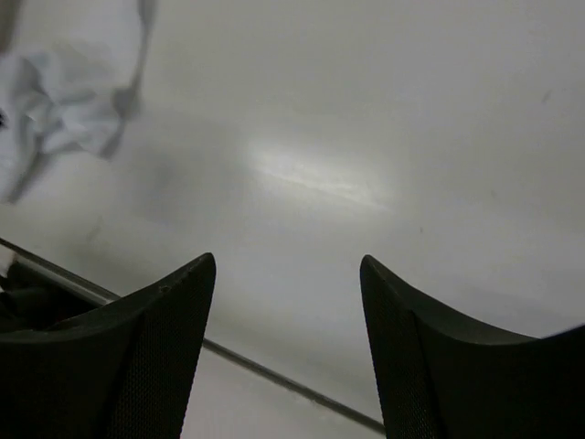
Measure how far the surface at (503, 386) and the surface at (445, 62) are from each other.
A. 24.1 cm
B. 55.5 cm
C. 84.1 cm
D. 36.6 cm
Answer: D.
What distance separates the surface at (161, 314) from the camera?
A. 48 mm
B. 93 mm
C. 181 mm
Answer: B.
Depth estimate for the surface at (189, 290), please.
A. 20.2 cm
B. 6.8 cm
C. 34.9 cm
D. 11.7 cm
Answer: D.
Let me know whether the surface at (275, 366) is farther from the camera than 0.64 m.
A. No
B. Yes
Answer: A.
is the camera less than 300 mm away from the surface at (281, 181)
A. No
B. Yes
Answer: A.
